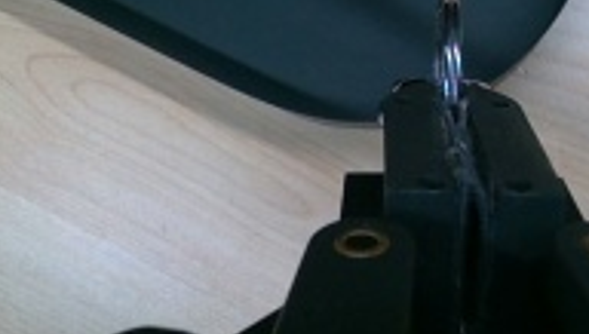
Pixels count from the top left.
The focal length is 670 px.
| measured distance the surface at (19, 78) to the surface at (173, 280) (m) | 0.098 |
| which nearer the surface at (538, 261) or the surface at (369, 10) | surface at (538, 261) |
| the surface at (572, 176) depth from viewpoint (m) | 0.224 |
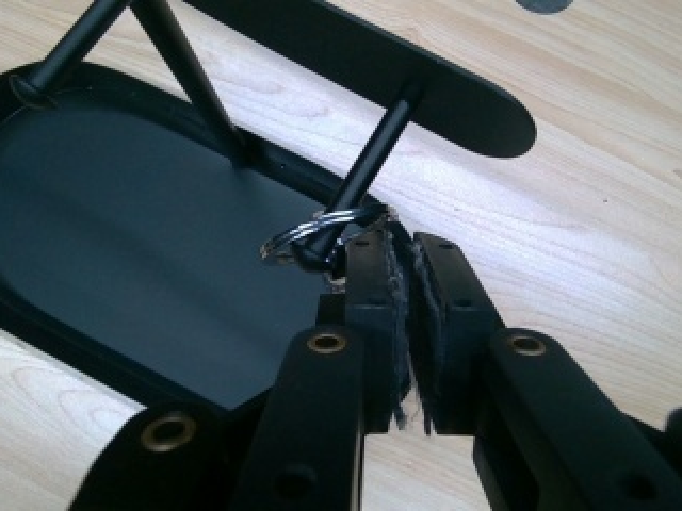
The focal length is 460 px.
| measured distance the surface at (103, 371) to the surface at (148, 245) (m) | 0.075 |
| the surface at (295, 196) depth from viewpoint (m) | 0.282 |
